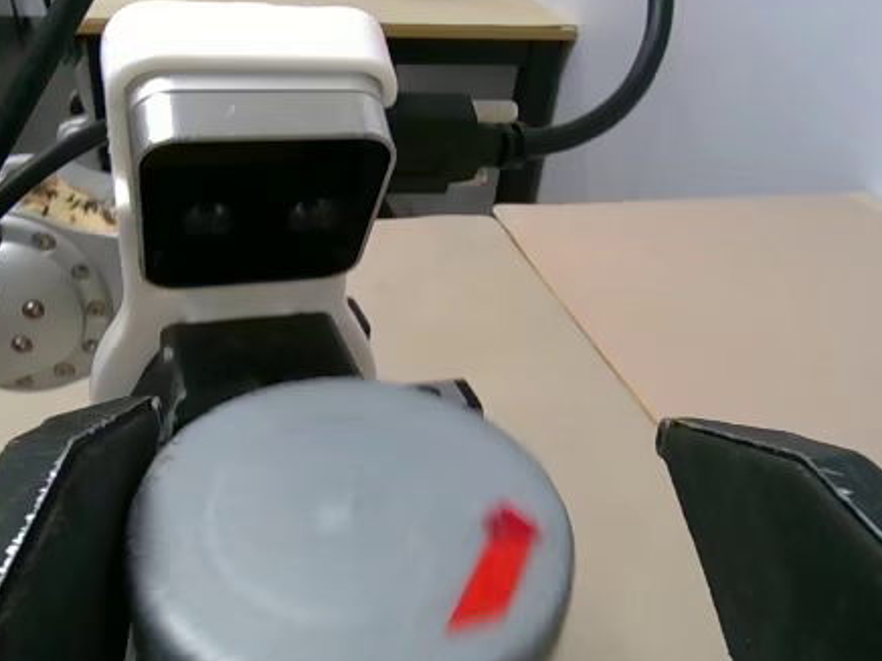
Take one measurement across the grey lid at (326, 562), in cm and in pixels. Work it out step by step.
Actual size ≈ 4.6 cm
Edges: (132, 562), (571, 562)
Size in pixels = 571 − 132 = 439 px
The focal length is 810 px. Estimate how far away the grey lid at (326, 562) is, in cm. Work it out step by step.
Depth = focal length × actual size / size in pixels = 810 × 4.6 / 439 = 8.5 cm
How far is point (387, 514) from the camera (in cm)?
8.5
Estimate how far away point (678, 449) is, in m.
0.095
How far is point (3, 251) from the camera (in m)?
0.209
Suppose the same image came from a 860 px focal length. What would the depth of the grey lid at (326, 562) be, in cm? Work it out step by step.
Depth = focal length × actual size / size in pixels = 860 × 4.6 / 439 = 9.0 cm
